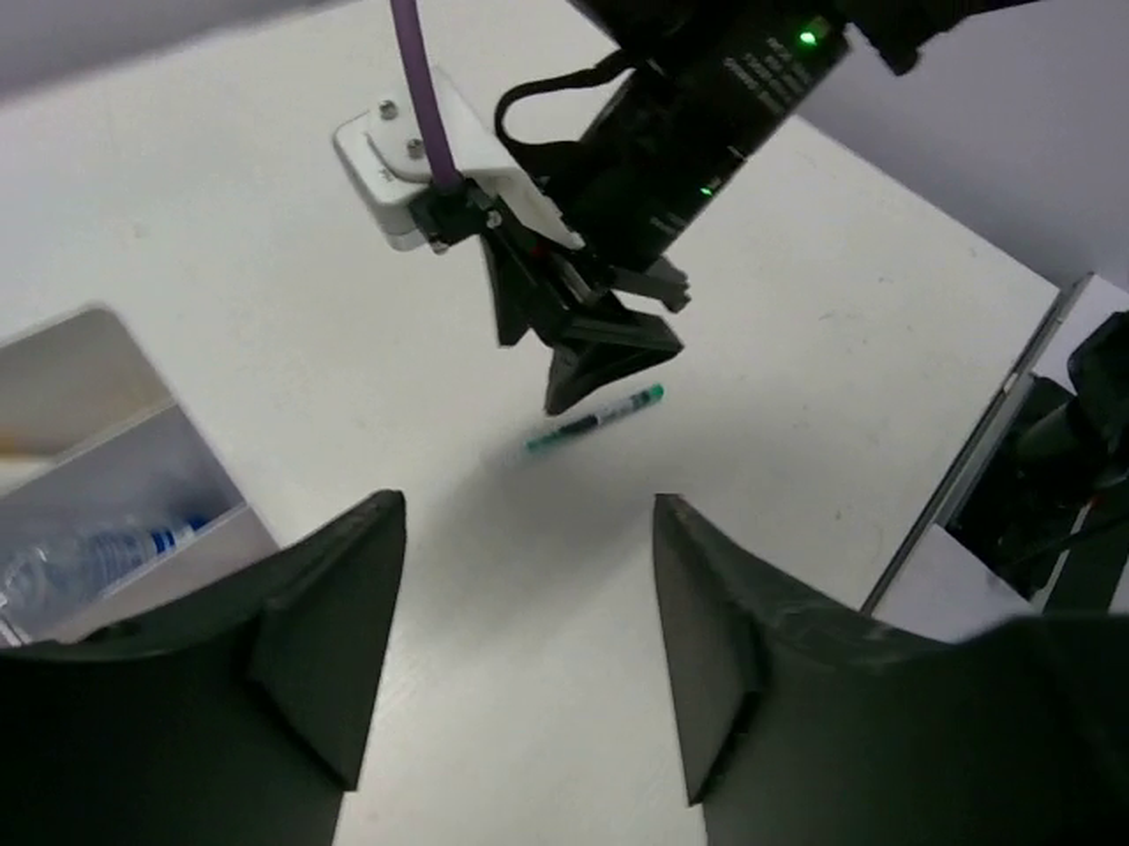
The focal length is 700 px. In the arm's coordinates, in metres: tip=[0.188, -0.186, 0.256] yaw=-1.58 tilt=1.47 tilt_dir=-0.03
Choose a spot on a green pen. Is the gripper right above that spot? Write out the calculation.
Green pen: at (648, 397)
Where the gripper would land: (440, 722)
Gap right in the picture ≈ 0.124 m
Gap up in the picture ≈ 0.217 m
Picture right, in the arm's axes = (cos(yaw), sin(yaw)) = (cos(-1.58), sin(-1.58)) = (-0.009, -1.000)
Picture up, in the arm's axes = (-sin(yaw), cos(yaw)) = (1.000, -0.009)
Move = gap right * picture right + gap up * picture up = 0.124 * (-0.009, -1.000) + 0.217 * (1.000, -0.009) = (0.216, -0.126) m
Target = tip + move = (0.188, -0.186) + (0.216, -0.126) = (0.404, -0.312) m
Distance to move = sqrt(0.216^2 + (-0.126)^2) = 0.250 m
Lined up (within 0.02 m)? 0.250 >= 0.02, so no
